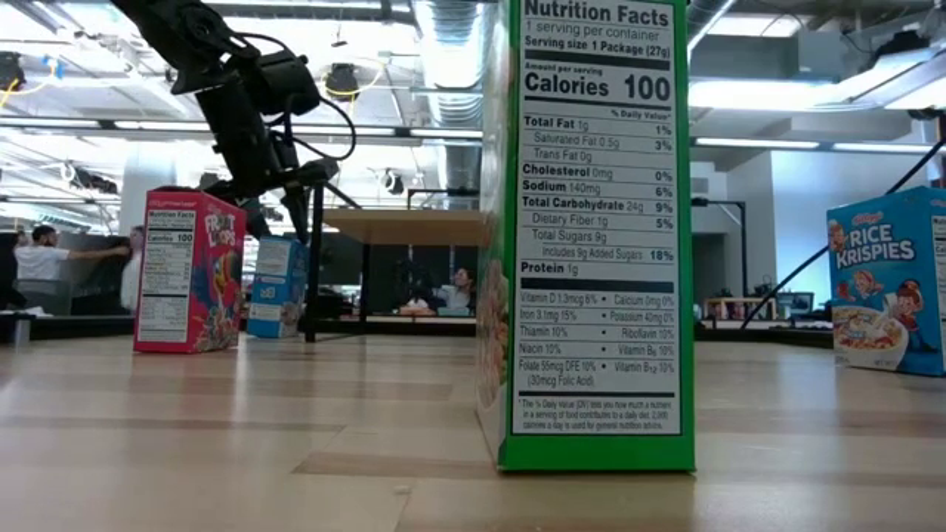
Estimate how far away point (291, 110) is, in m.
0.592
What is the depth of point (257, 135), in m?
0.551
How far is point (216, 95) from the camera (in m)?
0.519
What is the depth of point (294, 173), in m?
0.550
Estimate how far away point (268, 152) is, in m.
0.563
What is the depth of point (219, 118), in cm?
52.8
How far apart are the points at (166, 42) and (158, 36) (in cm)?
0.8
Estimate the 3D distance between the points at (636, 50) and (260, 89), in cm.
41.3
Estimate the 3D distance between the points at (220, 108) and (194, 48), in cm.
6.2
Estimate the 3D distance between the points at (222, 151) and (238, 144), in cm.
2.5
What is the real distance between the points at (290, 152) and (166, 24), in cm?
18.6
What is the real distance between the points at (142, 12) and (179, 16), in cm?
3.4
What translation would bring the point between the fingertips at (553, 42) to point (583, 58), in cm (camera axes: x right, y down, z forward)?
2.8, 0.8, 1.4
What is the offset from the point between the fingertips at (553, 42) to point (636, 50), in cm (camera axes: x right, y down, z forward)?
7.0, 0.6, 0.2
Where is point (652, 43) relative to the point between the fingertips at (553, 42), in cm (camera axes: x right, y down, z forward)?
8.2, 0.3, -0.3
